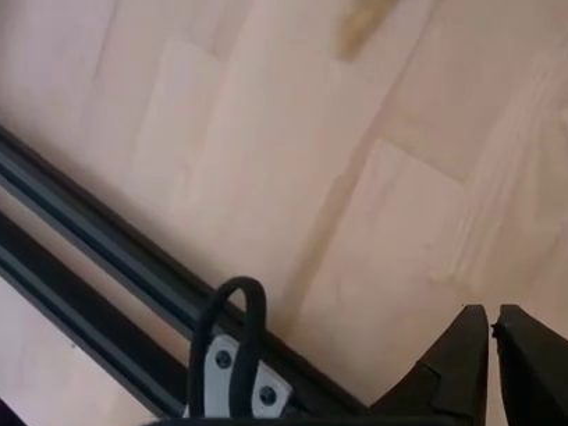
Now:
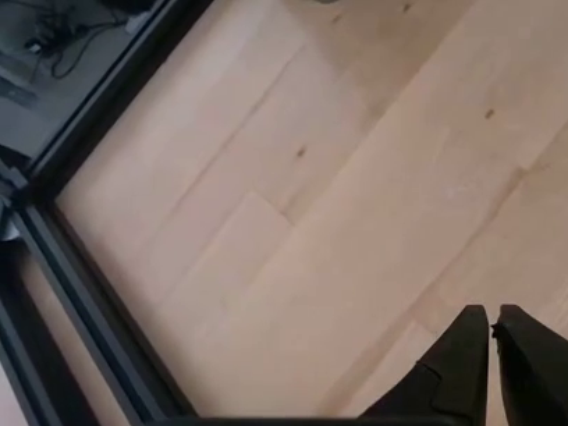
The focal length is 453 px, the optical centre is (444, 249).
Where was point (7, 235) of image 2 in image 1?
out of view
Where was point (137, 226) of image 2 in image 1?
[65, 106]
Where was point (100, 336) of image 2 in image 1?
[75, 225]
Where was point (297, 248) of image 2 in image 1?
[239, 89]
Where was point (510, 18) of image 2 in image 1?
out of view
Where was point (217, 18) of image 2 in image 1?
out of view
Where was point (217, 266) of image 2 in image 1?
[164, 129]
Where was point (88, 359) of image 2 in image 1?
[76, 251]
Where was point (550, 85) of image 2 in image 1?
out of view
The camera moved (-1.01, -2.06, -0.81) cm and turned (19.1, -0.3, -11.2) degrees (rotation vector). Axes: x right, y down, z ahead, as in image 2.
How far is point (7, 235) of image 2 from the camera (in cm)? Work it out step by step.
Match in image 1: out of view, so can't triangulate
Estimated depth: about 32.2 cm
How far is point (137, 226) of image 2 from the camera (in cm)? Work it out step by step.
Match in image 1: (65, 106)
Lens distortion: too large to triangulate
Estimated depth: about 30.9 cm
